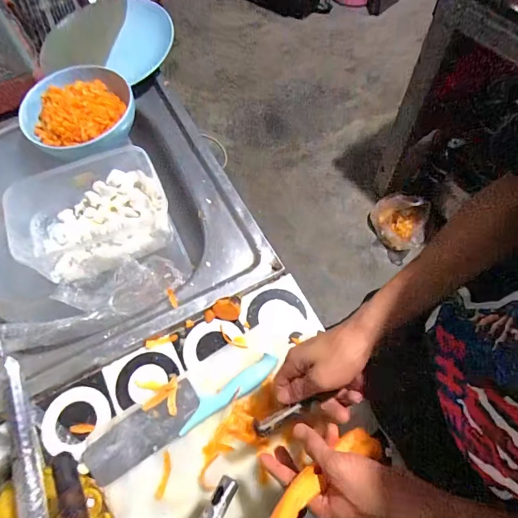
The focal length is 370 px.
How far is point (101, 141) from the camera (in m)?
0.541
